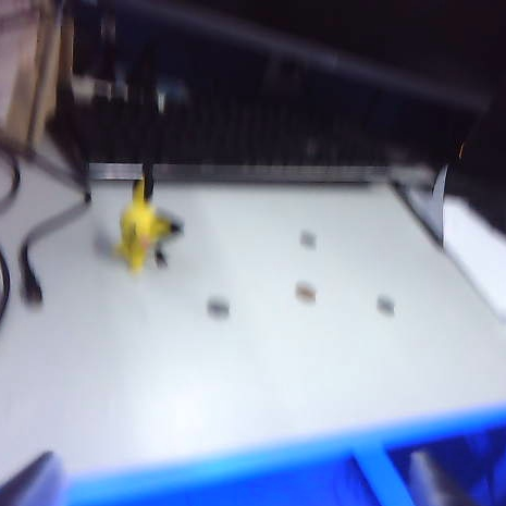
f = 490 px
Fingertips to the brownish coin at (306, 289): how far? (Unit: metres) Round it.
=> 0.37
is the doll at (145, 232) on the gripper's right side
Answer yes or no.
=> no
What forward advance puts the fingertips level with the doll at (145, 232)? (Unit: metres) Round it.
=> 0.28
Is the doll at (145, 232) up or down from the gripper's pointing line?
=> down
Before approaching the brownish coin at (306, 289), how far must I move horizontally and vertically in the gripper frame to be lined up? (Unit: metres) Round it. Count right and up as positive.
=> [0.03, -0.17]
